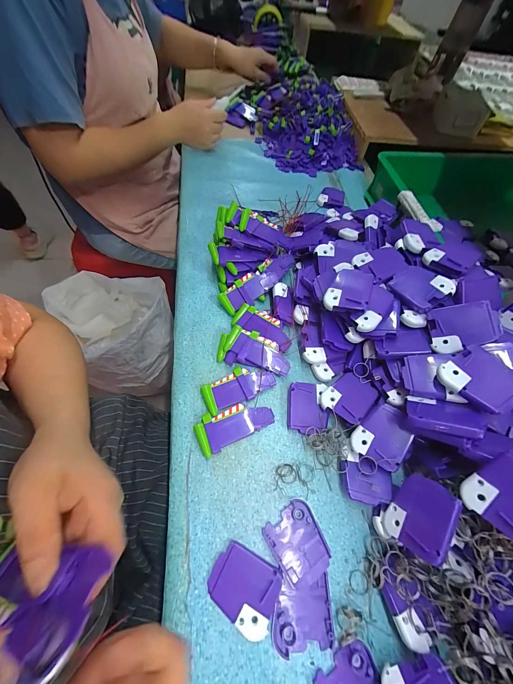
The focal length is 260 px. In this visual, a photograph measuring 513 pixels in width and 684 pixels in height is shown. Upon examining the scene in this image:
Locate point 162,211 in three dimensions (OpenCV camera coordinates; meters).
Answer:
(-0.242, -0.336, 0.682)

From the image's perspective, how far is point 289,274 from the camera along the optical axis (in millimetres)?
436

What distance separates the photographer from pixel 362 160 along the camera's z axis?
614 mm

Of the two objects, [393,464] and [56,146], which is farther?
[56,146]

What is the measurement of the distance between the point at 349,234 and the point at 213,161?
38.3 cm

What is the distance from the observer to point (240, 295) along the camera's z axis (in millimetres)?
395

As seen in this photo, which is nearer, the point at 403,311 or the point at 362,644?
the point at 362,644

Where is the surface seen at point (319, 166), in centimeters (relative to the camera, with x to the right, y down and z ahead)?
(14.0, -38.7, 58.4)

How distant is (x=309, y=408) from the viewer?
12.67 inches

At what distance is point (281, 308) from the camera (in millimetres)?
377

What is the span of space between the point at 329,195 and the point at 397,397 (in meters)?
0.427

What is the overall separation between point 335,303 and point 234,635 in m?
0.335

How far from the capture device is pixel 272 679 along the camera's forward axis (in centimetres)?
21.8

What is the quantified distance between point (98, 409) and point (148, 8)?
3.961ft

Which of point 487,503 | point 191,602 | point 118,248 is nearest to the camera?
point 487,503

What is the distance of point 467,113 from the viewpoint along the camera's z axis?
57.3 centimetres

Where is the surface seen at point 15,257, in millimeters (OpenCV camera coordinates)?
(-1236, -434, 1358)

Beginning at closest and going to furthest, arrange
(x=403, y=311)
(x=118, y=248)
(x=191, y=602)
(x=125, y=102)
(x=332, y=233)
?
(x=191, y=602) < (x=403, y=311) < (x=332, y=233) < (x=125, y=102) < (x=118, y=248)

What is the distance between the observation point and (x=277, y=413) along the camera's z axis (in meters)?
0.327

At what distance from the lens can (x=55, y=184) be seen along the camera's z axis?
0.634 metres

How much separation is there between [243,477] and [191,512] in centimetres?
6.1

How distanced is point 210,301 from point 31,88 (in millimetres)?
427

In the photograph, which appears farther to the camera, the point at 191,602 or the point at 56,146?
the point at 56,146
